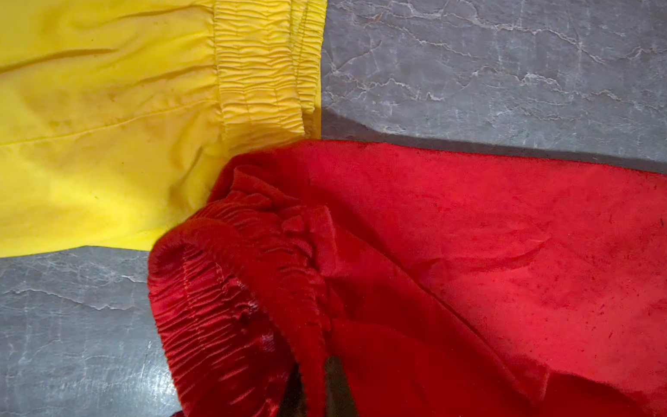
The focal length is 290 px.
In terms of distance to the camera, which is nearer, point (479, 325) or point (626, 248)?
point (479, 325)

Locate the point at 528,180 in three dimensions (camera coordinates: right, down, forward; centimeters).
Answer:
(16.2, -2.2, 25.4)

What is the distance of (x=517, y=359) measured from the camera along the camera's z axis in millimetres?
245

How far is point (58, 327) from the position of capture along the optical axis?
184 millimetres

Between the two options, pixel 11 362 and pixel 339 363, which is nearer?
pixel 339 363

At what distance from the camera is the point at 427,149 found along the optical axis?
0.764 feet

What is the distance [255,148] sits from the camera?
17.1 cm

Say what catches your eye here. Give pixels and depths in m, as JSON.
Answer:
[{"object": "yellow shorts", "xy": [60, 108], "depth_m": 0.147}]

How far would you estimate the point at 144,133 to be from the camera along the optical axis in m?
0.154

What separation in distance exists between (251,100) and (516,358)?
27.2cm

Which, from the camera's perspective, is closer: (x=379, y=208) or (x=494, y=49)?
(x=379, y=208)

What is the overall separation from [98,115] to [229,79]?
7.3 cm

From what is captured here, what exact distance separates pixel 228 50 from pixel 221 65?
0.010 meters

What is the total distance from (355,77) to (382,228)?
0.112m

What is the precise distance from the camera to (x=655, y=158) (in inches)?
12.05

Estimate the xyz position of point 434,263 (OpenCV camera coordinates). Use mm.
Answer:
(76, 39, 229)

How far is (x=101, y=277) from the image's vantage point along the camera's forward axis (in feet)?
0.623

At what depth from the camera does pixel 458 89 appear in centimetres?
25.2
